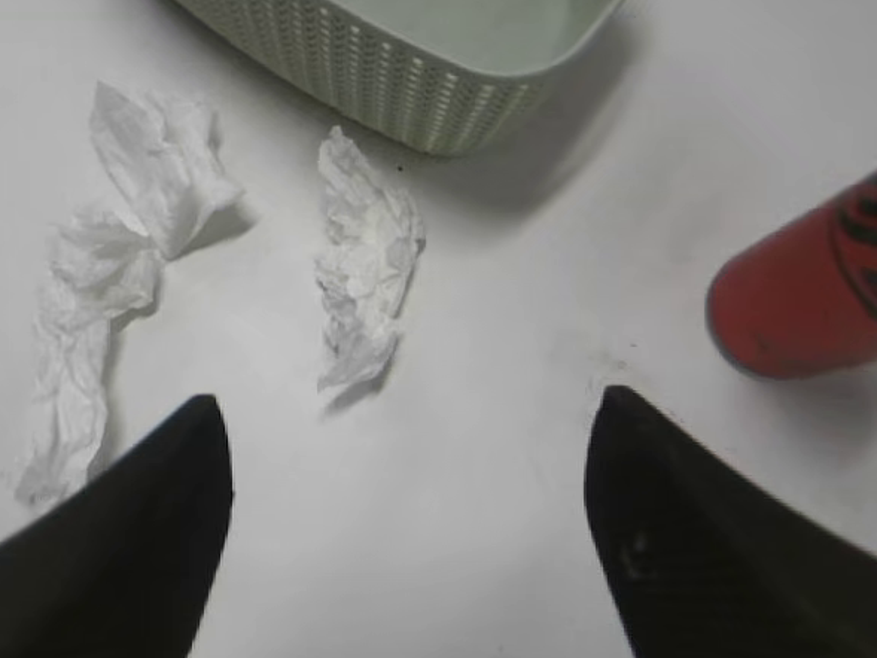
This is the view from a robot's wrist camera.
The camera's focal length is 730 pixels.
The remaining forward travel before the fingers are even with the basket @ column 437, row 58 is 4.9 in.
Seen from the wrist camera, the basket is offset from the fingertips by 0.4 in right.
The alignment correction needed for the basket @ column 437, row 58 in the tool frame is 0.4 in right and 1.9 in up.
